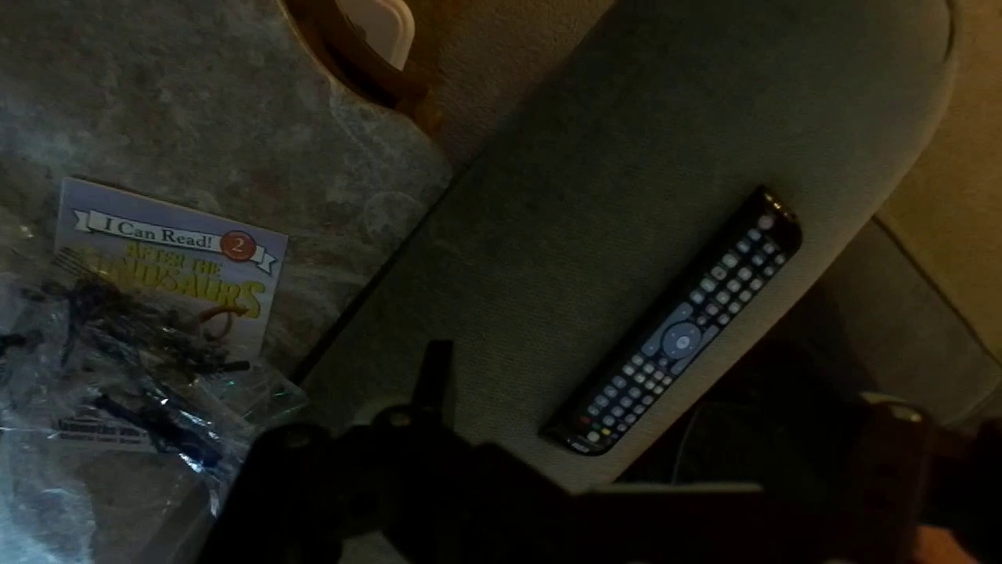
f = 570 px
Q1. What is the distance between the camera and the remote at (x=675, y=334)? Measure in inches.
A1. 14.1 in, roughly.

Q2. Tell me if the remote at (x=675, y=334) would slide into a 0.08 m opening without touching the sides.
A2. yes

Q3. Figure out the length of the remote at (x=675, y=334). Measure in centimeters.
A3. I'd say 20.2 cm.

